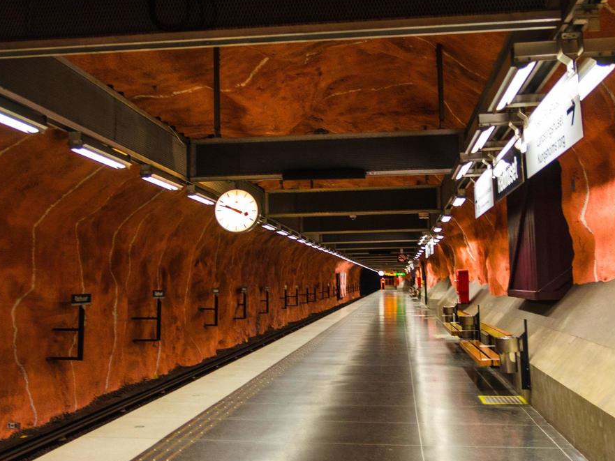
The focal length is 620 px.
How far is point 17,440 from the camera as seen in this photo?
7.83 m

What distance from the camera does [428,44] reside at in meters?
7.72

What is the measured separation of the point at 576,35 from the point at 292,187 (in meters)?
12.6

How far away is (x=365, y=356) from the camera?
1382 centimetres

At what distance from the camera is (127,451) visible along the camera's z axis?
6337mm

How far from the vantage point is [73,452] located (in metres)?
6.39

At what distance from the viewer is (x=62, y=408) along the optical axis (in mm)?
9257

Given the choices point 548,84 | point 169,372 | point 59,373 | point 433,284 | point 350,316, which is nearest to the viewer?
point 548,84

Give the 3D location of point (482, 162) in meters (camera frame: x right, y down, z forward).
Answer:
(2.08, -0.81, 7.27)

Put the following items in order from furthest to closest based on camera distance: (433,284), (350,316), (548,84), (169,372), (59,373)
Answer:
(433,284) → (350,316) → (169,372) → (59,373) → (548,84)

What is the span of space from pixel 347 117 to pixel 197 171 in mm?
2989

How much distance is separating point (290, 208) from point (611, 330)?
1035cm

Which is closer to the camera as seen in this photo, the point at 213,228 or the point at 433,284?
the point at 213,228

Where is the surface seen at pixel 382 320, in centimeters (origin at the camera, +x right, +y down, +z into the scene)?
(306, 362, 2515)

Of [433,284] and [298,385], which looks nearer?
[298,385]

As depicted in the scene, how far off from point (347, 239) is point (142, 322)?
18.0 meters

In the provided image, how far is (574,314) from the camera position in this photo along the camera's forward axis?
24.6 ft

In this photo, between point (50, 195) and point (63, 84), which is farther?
point (50, 195)

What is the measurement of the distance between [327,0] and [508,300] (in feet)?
34.7

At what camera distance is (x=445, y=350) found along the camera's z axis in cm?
1446

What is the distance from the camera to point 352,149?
28.9 ft

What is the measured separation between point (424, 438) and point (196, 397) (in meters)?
3.86

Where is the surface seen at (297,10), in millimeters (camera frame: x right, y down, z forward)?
(-57, -1295, 3574)
